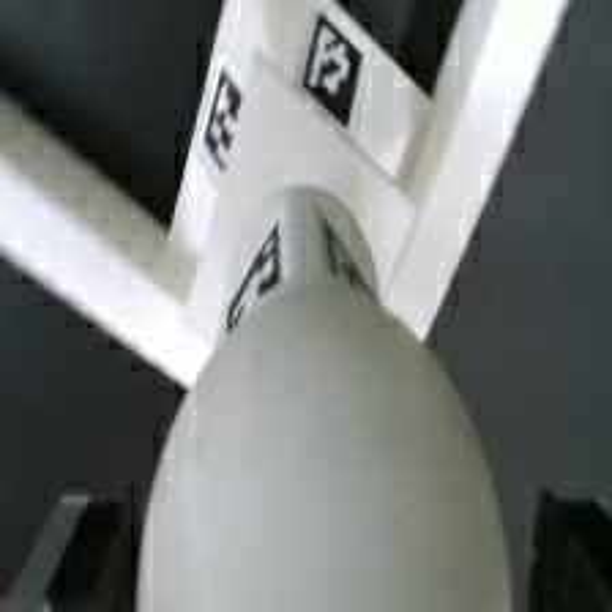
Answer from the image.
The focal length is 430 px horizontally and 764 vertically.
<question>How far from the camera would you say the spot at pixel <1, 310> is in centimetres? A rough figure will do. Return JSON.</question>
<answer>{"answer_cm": 21}</answer>
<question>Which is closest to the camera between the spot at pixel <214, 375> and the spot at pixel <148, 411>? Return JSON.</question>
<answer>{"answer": "spot at pixel <214, 375>"}</answer>
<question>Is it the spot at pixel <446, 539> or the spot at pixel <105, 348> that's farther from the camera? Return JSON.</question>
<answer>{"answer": "spot at pixel <105, 348>"}</answer>
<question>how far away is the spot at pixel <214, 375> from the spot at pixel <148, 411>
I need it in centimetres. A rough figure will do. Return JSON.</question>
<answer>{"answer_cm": 17}</answer>
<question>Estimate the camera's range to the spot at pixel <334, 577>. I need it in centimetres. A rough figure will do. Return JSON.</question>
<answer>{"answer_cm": 5}</answer>
